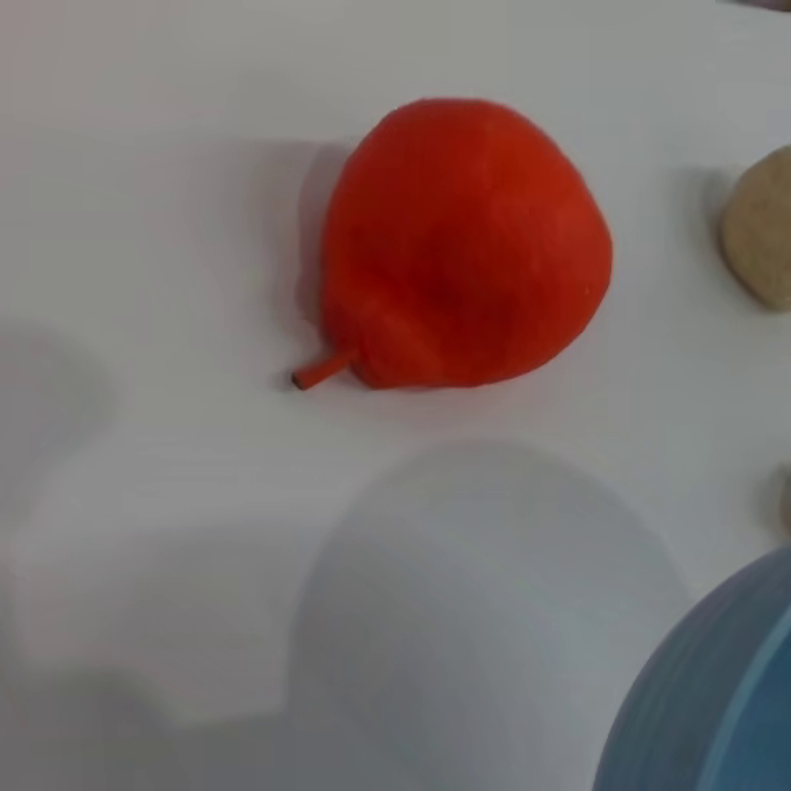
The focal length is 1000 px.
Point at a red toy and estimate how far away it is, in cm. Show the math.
Pixel: (468, 248)
Endpoints: (323, 243), (610, 243)
Size in pixels = 610 - 323 = 287 px
Actual size ~ 8.0 cm
Distance = focal length * actual size / size in pixels = 1000 * 8.0 / 287 = 27.9 cm
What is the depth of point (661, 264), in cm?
37.4
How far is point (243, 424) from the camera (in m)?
0.271
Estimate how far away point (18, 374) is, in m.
0.248
